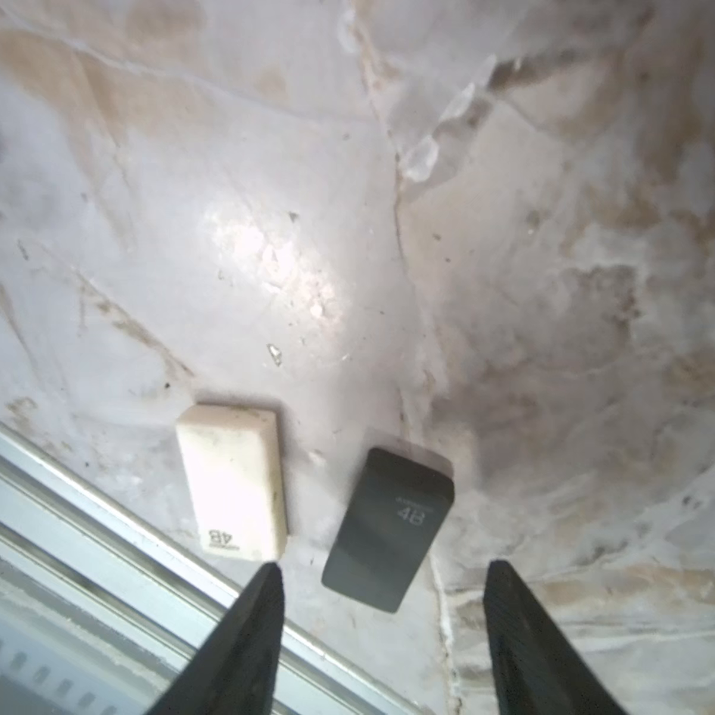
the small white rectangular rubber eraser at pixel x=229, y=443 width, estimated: 26 mm
